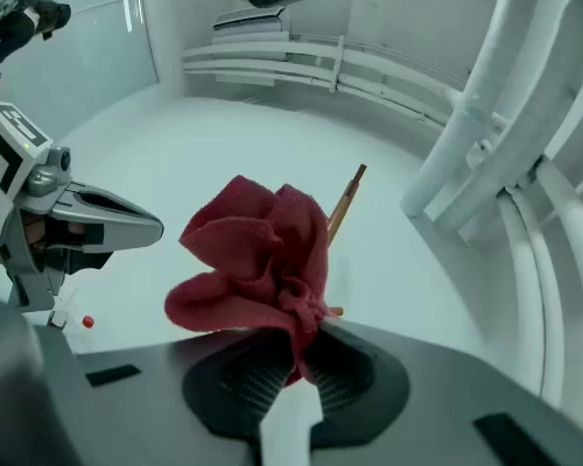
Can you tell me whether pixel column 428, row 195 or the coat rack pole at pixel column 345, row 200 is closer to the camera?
coat rack pole at pixel column 345, row 200
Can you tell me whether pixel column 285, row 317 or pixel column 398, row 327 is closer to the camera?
pixel column 285, row 317
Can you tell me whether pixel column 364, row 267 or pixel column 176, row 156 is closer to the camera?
pixel column 364, row 267
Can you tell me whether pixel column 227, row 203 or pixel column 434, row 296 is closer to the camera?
pixel column 227, row 203
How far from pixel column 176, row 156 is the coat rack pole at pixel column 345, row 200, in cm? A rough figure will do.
107
